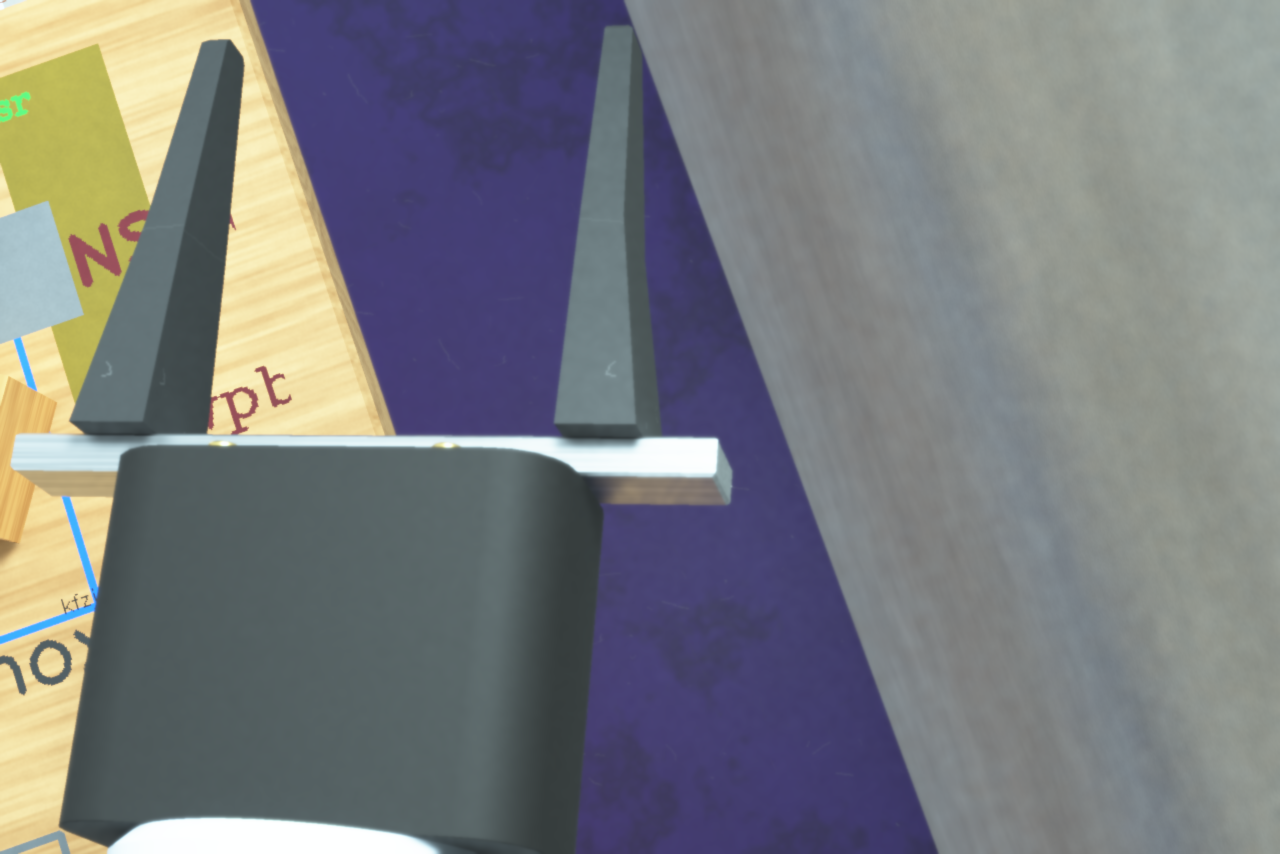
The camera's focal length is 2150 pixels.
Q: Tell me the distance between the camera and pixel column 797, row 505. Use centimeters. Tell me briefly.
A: Pixel column 797, row 505 sits 127.6 cm from the camera.
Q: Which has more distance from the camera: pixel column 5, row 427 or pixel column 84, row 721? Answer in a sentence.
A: Of pixel column 84, row 721 and pixel column 5, row 427, the one with the larger depth is pixel column 5, row 427.
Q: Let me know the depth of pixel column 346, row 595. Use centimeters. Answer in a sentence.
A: Seen from the camera, pixel column 346, row 595 lies at a depth of 29.7 cm.
